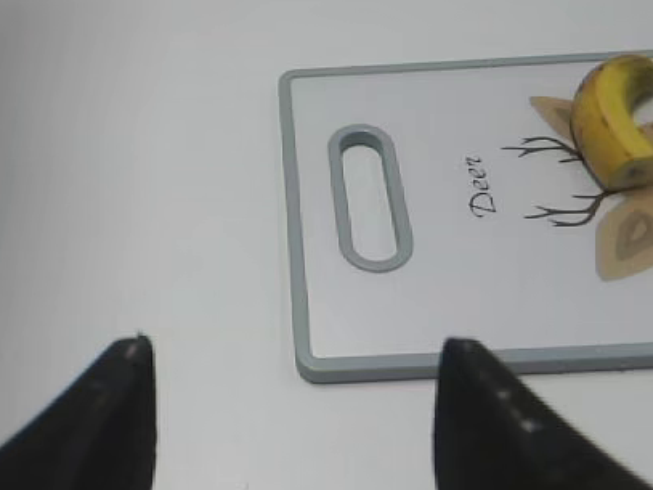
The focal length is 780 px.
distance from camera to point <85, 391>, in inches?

3.9 inches

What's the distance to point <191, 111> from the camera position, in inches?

20.1 inches

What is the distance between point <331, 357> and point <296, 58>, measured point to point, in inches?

9.5 inches

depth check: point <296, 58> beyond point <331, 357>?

yes

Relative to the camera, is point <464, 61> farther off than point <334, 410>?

yes

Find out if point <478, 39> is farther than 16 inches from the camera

yes

